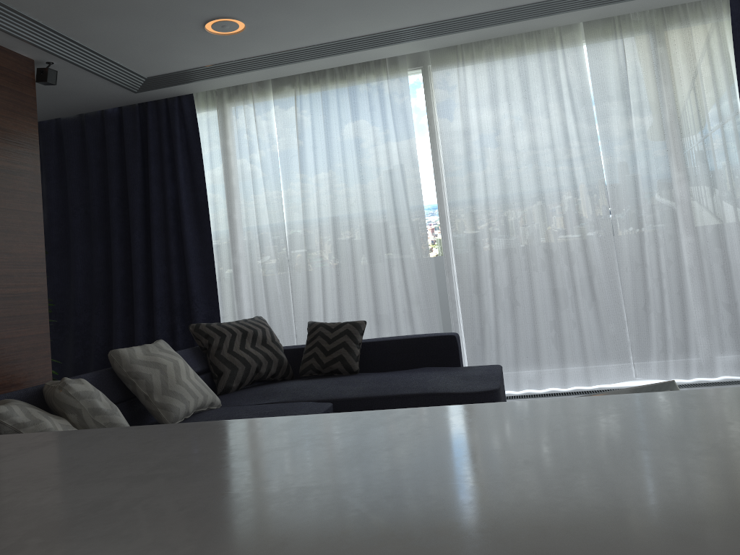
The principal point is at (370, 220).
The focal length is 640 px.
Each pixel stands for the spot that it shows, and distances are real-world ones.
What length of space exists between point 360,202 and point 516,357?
5.31ft

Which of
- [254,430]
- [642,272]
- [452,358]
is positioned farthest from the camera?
[642,272]

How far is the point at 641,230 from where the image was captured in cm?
435

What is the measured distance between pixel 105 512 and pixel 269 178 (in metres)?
4.82

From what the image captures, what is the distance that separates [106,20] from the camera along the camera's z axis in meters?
3.72

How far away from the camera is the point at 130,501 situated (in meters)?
0.37

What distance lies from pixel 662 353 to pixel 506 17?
8.20 ft

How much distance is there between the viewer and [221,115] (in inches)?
204

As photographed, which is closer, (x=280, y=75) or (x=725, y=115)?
(x=725, y=115)

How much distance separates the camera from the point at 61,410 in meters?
2.33

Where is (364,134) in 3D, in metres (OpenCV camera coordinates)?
(-0.04, -0.67, 4.96)

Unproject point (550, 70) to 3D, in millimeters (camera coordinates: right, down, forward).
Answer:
(1307, -1088, 4627)

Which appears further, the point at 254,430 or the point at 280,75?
the point at 280,75

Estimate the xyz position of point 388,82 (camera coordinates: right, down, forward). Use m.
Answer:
(0.14, -1.05, 4.88)

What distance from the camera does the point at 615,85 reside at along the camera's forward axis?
14.9 feet

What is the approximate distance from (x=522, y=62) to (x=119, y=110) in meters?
3.31

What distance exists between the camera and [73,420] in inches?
91.2

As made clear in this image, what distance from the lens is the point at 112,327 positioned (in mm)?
5250

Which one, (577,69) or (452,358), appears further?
(577,69)

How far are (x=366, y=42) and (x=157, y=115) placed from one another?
1.94m

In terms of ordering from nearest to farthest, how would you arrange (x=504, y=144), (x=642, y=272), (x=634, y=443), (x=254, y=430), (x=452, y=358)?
(x=634, y=443)
(x=254, y=430)
(x=452, y=358)
(x=642, y=272)
(x=504, y=144)

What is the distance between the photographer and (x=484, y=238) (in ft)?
15.3

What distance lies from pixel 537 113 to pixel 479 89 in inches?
17.9
